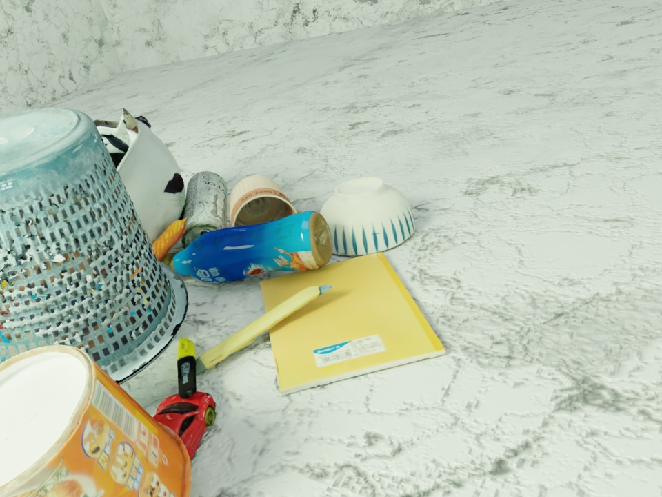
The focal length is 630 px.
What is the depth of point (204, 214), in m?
0.823
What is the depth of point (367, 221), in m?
0.732
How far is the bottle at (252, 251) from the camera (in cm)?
74.2
